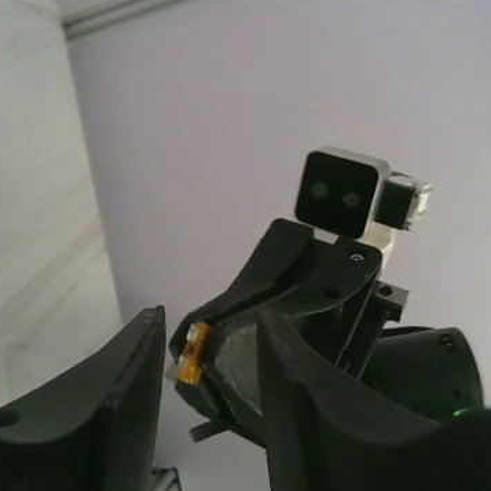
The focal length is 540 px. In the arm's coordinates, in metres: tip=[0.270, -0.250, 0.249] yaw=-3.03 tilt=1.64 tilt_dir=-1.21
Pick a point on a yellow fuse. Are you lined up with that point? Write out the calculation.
Yellow fuse: at (190, 359)
Going straight down, the gripper lands: left of the image
Gap right in the image ≈ 0.019 m
Gap up in the image ≈ 0.001 m
Image right, in the arm's axes = (cos(yaw), sin(yaw)) = (cos(-3.03), sin(-3.03)) = (-0.994, -0.111)
Image up, in the arm's axes = (-sin(yaw), cos(yaw)) = (0.111, -0.994)
Move = gap right × image right + gap up × image up = 0.019 × (-0.994, -0.111) + 0.001 × (0.111, -0.994) = (-0.019, -0.003) m
Target = tip + move = (0.270, -0.250) + (-0.019, -0.003) = (0.251, -0.253) m
Length of the move = √((-0.019)² + (-0.003)²) = 0.019 m
Lined up (within 0.02 m)? 0.019 < 0.02, so yes
